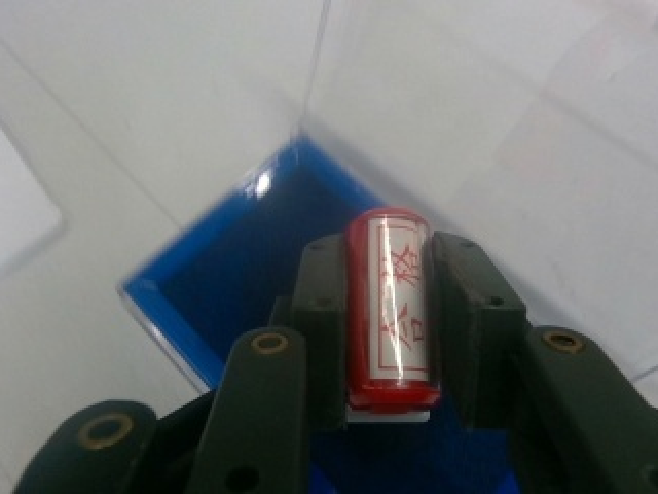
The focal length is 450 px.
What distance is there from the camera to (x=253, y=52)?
20.7 cm

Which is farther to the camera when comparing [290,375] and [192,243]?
[192,243]

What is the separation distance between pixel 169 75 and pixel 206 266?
0.342 ft

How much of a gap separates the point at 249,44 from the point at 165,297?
5.04 inches

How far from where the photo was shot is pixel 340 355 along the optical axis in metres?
0.078

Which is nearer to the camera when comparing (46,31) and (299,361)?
(299,361)

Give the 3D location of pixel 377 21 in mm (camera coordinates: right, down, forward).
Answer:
(23, -107, 211)

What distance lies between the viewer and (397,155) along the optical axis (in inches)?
7.13

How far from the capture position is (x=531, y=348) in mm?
67

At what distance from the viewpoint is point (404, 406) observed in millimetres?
88

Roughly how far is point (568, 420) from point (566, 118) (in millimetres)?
167

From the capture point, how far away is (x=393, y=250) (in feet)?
0.321

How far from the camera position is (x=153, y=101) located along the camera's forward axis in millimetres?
199

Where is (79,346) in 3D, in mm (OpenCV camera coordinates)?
(-87, 35, 159)

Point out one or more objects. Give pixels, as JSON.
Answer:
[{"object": "clear box", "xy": [531, 132]}]

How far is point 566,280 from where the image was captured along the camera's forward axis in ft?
0.518

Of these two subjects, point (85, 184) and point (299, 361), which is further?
point (85, 184)

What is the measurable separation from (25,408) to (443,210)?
6.33 inches
